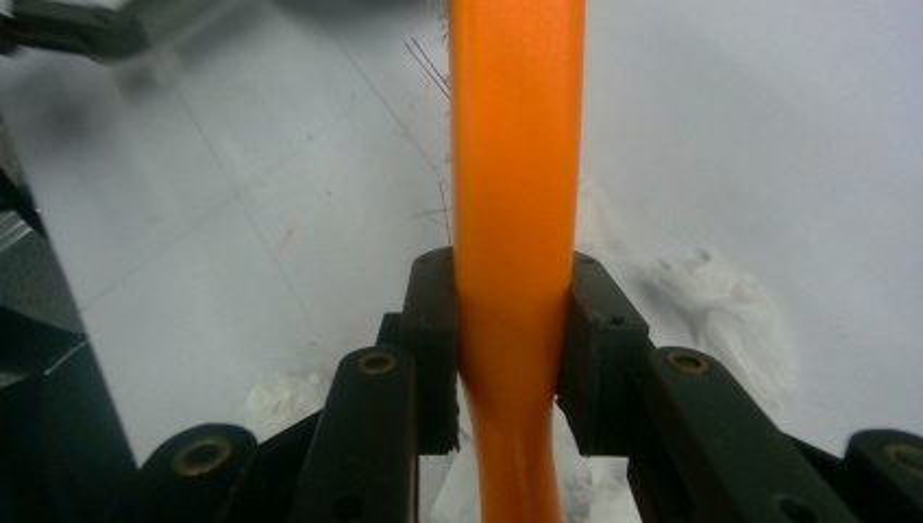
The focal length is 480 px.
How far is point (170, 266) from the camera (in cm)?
24.8
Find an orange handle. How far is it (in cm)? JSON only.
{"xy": [514, 38], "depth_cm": 7.6}
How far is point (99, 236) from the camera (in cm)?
26.0
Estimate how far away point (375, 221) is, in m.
0.232
